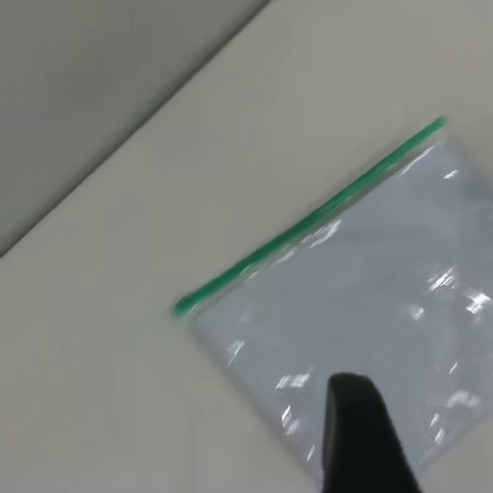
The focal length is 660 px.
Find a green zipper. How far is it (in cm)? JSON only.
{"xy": [308, 222], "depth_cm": 59.2}
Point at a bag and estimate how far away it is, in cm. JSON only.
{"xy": [384, 316], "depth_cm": 60.2}
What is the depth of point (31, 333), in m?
0.586
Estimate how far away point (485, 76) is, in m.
0.610
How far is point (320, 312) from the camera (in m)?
0.606
